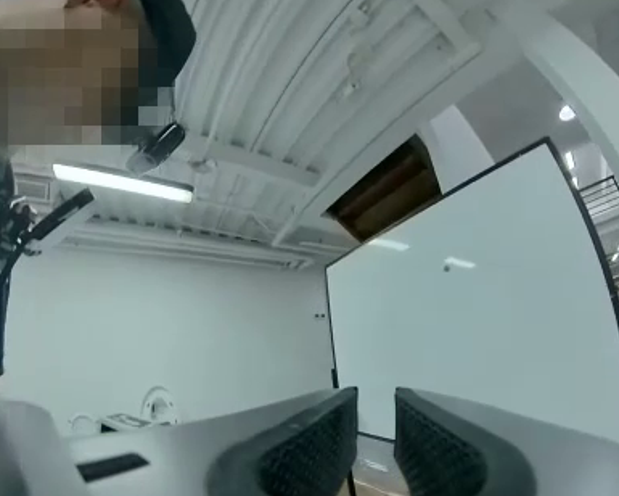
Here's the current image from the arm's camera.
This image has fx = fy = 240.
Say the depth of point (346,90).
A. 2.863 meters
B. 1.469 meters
B. 1.469 meters
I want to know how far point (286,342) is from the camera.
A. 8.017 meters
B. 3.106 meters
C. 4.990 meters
B. 3.106 meters
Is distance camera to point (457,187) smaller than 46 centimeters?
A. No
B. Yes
A. No
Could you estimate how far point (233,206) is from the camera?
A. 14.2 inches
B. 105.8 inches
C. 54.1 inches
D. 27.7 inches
B. 105.8 inches
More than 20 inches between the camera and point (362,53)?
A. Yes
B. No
A. Yes
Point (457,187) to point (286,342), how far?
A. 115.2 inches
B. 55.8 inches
A. 115.2 inches
